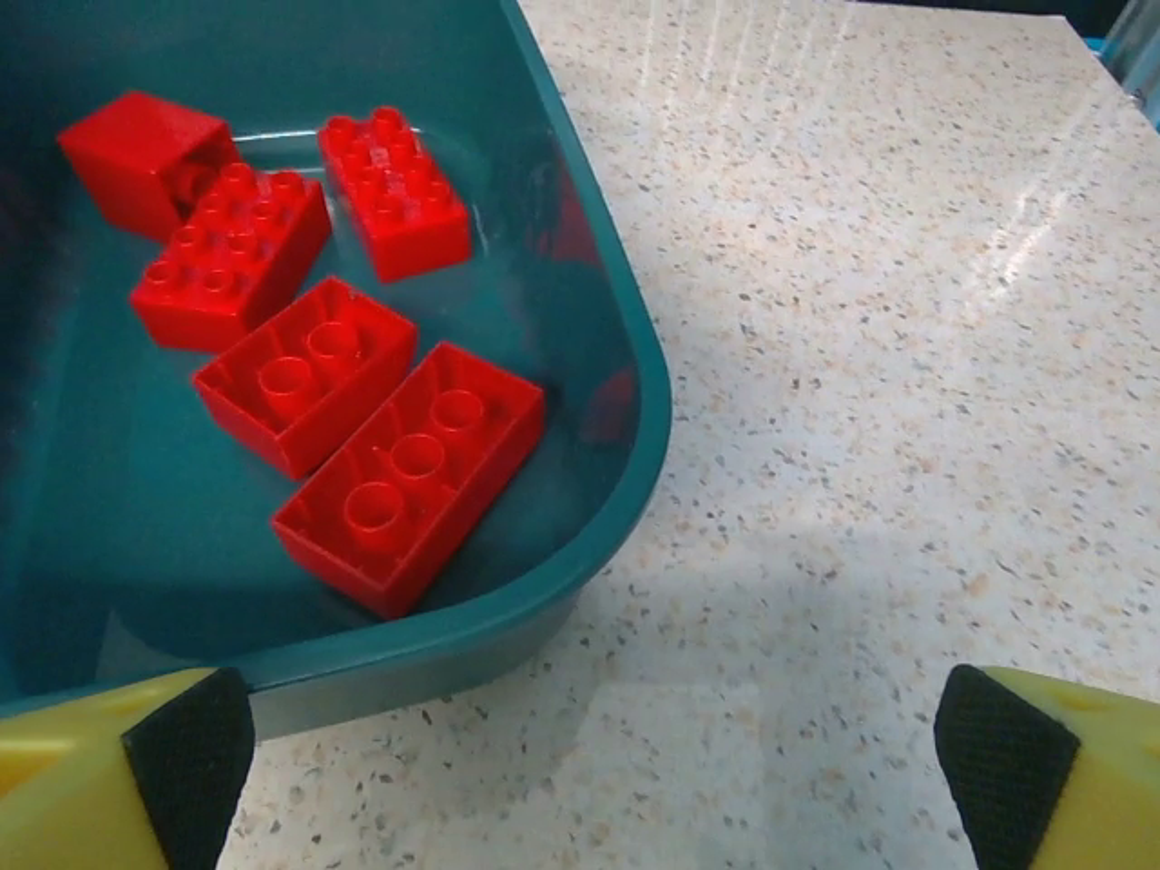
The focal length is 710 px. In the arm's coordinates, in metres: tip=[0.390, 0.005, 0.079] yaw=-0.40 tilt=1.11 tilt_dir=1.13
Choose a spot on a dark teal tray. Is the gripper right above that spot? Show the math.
Dark teal tray: at (608, 347)
Where the gripper would land: (566, 805)
Gap right in the image ≈ 0.005 m
Gap up in the image ≈ 0.076 m
Image right, in the arm's axes = (cos(yaw), sin(yaw)) = (cos(-0.40), sin(-0.40)) = (0.921, -0.389)
Image up, in the arm's axes = (-sin(yaw), cos(yaw)) = (0.389, 0.921)
Move = gap right × image right + gap up × image up = 0.005 × (0.921, -0.389) + 0.076 × (0.389, 0.921) = (0.034, 0.068) m
New position = tip + move = (0.390, 0.005) + (0.034, 0.068) = (0.424, 0.073) m
Length of the move = √(0.034² + 0.068²) = 0.076 m
Lined up (within 0.02 m)? 0.076 ≥ 0.02, so no
